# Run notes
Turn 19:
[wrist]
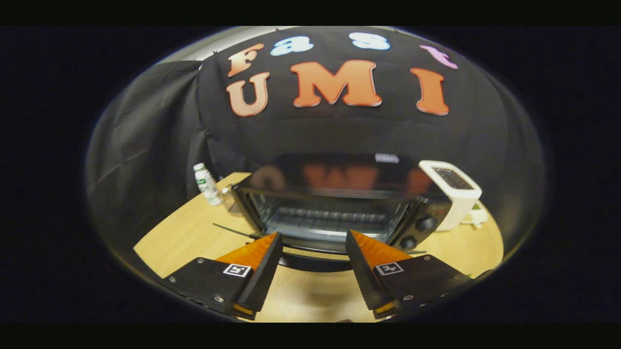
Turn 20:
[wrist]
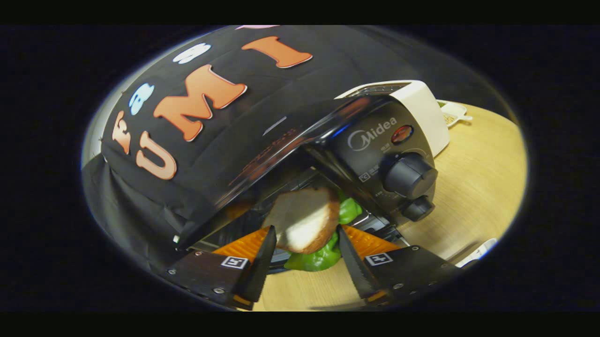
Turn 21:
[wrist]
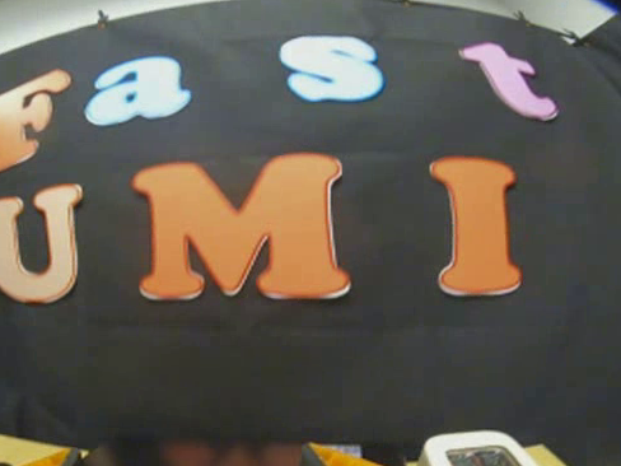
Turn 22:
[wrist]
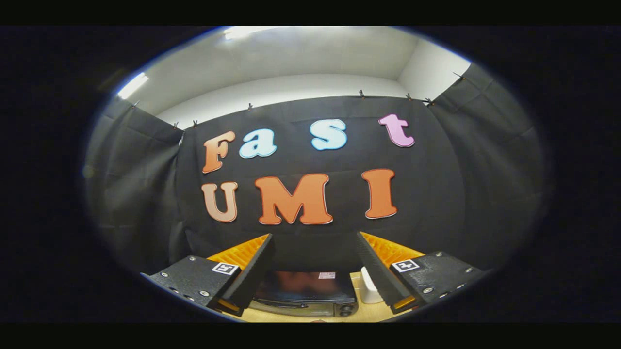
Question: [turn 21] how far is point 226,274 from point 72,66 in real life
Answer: 68.0 cm

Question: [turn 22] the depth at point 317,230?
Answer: 72.5 cm

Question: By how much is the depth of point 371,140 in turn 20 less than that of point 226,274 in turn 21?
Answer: 64.0 cm

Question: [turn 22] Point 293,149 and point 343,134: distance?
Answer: 27.8 cm

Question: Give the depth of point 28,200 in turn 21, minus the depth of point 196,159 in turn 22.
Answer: -15.8 cm

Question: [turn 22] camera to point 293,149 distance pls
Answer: 82.4 cm

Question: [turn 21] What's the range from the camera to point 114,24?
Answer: 81.8 cm

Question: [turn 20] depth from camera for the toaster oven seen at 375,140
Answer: 8.0 cm

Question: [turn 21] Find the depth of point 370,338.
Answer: 69.9 cm

